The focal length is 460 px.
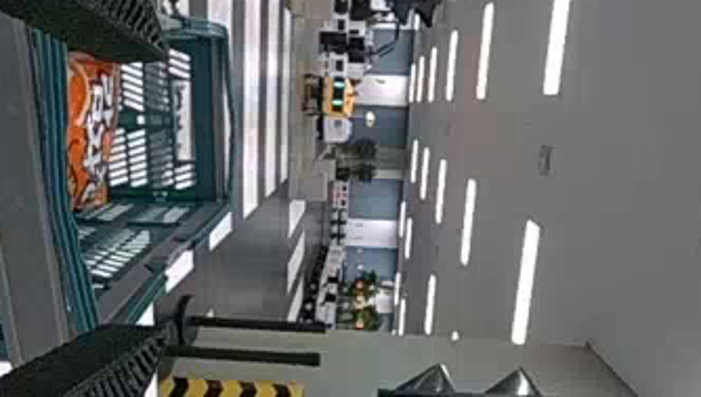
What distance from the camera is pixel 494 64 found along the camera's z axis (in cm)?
578.1

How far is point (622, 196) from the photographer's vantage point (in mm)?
2868

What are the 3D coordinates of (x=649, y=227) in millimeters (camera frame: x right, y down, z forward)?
(1683, 166, 2595)

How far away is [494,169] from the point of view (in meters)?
5.597

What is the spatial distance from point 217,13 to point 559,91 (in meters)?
2.805

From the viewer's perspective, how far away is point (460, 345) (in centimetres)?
311.3

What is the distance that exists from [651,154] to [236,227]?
3.041m

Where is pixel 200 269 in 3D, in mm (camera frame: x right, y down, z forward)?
(-1019, 484, 3060)

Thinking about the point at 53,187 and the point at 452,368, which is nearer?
the point at 53,187

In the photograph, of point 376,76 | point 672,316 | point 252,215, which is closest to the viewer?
point 672,316

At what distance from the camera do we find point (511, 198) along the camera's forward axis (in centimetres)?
490.8

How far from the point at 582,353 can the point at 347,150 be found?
8.299 meters

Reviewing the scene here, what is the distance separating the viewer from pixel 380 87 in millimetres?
10782

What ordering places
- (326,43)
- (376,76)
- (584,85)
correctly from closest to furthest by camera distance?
(584,85)
(326,43)
(376,76)

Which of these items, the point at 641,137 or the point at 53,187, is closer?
the point at 53,187

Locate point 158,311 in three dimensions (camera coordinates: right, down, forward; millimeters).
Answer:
(-1042, 616, 2438)

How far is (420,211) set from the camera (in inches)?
392.85

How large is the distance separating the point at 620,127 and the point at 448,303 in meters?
5.112

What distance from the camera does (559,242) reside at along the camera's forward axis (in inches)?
145.40

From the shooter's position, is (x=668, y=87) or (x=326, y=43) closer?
(x=668, y=87)

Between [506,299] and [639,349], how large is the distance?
2.245 meters

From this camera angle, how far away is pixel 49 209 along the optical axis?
223 mm

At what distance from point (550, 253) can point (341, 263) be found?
301.39 inches
